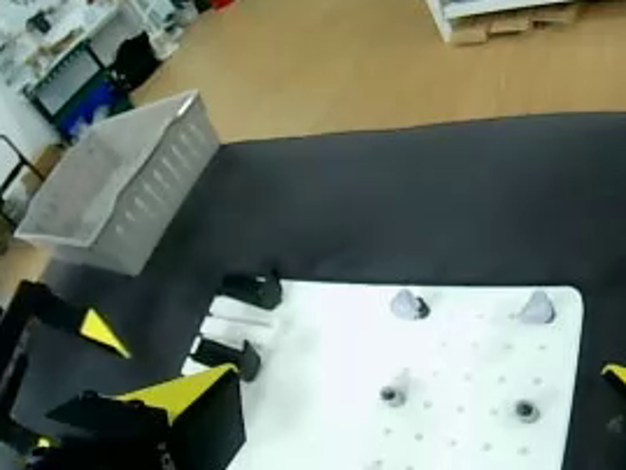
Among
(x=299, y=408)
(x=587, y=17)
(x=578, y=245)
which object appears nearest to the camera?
(x=578, y=245)

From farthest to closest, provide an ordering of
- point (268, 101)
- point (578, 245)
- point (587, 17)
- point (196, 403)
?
point (268, 101)
point (587, 17)
point (578, 245)
point (196, 403)

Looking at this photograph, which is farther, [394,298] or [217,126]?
[217,126]

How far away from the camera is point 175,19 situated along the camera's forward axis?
479.8 centimetres

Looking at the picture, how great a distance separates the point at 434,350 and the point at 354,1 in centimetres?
294.1

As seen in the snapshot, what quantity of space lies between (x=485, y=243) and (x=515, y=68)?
61.23 inches

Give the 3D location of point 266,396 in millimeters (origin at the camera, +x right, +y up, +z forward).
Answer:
(-37, -113, 337)

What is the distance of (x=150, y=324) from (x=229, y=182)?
7.32 inches

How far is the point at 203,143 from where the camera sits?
62.2cm

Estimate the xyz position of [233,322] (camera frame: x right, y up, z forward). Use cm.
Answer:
(-6.7, -7.1, 40.2)

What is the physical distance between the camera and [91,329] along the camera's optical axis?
357 millimetres

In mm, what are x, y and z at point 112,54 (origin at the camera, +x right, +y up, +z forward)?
(-2101, 1717, 4448)

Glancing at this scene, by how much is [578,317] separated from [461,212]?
0.419 feet

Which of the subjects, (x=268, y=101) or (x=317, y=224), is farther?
(x=268, y=101)

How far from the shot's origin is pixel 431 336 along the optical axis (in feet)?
0.966

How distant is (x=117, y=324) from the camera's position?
521mm

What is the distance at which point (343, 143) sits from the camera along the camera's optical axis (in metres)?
0.492

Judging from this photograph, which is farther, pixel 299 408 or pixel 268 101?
pixel 268 101

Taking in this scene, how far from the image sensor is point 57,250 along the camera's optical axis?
0.648m

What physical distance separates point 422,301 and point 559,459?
0.431 ft

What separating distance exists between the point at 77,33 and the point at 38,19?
47.0 cm

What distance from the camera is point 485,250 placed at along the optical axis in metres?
0.317

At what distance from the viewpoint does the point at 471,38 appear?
1861 millimetres
